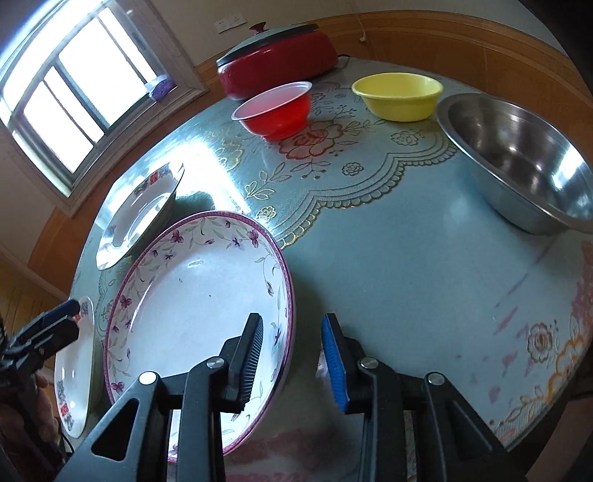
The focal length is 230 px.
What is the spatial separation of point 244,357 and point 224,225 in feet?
0.441

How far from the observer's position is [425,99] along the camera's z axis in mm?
168

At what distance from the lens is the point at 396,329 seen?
0.122 m

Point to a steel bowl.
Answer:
(519,159)

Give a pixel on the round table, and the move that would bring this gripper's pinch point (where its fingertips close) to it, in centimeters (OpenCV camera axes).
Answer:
(407, 266), offset (7.6, -3.2, 0.9)

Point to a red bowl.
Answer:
(277,111)

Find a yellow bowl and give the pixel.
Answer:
(398, 95)

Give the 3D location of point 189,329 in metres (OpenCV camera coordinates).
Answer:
(-0.084, 0.058, 0.168)

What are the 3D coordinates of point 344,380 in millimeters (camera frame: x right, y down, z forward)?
(18, 42, 71)

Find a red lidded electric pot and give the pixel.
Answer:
(275, 55)

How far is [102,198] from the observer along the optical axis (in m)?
1.183

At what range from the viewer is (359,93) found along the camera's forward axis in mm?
204

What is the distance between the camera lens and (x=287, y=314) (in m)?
0.124

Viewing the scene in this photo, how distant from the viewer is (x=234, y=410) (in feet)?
0.212

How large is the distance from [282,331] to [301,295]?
3.5 centimetres

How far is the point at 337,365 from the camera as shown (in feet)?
0.261

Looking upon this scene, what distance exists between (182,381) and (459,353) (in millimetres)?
142

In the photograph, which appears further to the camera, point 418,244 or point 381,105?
point 381,105

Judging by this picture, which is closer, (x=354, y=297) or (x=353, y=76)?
(x=354, y=297)

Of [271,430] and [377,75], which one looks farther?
[377,75]

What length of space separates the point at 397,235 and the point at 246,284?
0.384 ft

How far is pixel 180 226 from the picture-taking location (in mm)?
210
